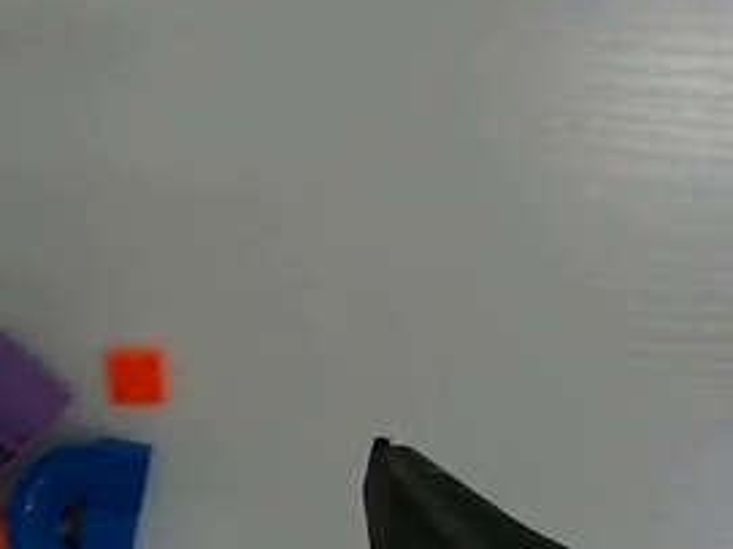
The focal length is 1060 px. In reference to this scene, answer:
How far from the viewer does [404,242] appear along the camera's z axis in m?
0.30

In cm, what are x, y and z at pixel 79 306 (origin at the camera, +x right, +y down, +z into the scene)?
(-8.3, 0.9, 30.1)

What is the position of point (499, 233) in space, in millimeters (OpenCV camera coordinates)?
(35, -11, 298)

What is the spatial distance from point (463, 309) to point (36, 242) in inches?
4.83

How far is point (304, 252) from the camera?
0.30 m

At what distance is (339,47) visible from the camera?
290 millimetres

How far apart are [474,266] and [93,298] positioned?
0.354 feet

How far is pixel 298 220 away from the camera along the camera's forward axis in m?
0.30

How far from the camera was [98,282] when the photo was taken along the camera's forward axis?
0.30 meters

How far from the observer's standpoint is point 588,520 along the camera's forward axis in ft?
1.02

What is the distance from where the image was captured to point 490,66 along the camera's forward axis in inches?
11.44

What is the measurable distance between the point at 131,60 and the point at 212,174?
38mm

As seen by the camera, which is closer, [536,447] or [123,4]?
[123,4]

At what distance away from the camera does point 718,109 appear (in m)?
0.29

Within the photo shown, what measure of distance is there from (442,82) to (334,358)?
0.08m

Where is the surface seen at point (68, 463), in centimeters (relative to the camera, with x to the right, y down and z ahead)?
(-8.6, 5.5, 29.7)

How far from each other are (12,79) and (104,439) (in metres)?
0.11

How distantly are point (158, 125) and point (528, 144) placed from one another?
0.10 m

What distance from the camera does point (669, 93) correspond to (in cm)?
29.2
